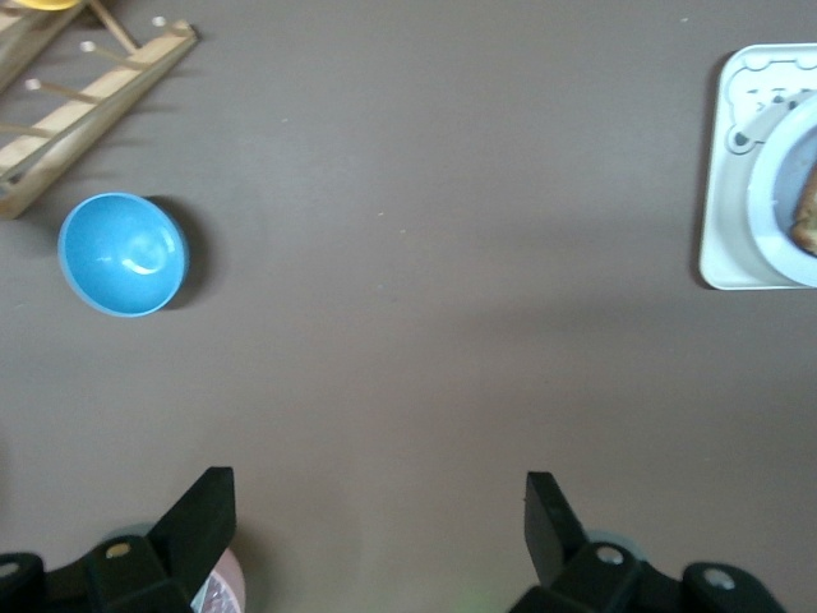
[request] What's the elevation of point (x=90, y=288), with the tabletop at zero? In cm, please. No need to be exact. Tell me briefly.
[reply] Its height is 4cm.
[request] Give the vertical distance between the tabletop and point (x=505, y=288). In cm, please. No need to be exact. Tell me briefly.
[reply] It's 0cm up.
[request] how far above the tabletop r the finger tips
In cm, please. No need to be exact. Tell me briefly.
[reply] I'd estimate 44cm.
